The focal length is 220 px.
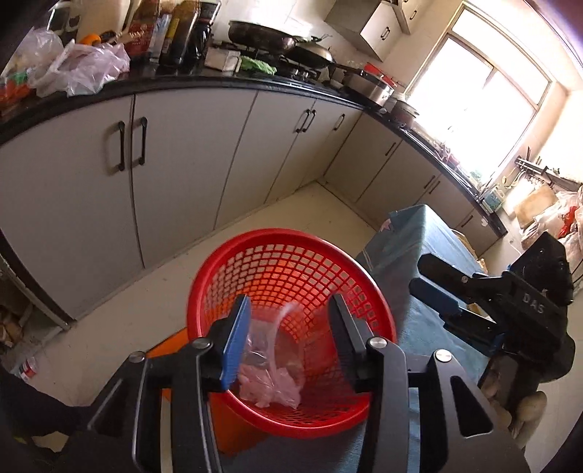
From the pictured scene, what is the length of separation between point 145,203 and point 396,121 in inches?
70.97

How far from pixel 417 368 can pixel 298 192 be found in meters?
1.626

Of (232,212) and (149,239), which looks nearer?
(149,239)

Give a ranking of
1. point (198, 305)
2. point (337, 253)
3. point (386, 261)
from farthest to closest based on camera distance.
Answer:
point (386, 261) → point (337, 253) → point (198, 305)

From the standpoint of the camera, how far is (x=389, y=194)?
5.176ft

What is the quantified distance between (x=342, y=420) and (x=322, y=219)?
4.806 ft

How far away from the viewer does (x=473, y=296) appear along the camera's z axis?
0.115 meters

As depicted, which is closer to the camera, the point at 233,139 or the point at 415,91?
the point at 233,139

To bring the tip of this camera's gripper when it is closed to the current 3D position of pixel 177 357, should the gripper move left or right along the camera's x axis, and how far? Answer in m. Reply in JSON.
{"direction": "left", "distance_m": 0.040}

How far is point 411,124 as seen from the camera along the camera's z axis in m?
1.530

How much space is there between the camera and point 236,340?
0.086 metres

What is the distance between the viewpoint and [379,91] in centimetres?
125.6

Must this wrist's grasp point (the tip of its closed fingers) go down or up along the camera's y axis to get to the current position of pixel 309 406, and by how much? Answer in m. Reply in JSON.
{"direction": "down", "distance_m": 0.144}

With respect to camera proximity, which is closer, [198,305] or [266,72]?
[198,305]

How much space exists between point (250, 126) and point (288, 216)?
77.8cm

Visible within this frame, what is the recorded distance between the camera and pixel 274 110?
716 millimetres

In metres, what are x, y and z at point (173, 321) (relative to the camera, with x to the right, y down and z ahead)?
(-0.459, 0.315, 0.757)

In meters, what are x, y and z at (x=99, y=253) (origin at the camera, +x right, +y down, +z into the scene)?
(-0.579, 0.034, 0.498)

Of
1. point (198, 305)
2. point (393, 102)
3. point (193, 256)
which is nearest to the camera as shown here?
point (198, 305)

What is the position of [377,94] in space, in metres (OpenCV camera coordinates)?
(0.630, -1.070, 1.272)

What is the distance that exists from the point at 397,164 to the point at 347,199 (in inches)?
20.75

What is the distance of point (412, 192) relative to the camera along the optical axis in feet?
4.812

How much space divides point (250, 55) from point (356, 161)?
3.845 ft

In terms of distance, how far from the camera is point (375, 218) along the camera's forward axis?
1.729m

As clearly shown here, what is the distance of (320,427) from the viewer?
4.86 inches

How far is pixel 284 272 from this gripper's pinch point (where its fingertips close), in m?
0.143

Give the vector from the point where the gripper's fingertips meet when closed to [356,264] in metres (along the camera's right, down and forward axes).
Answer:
(0.079, -0.008, 0.127)
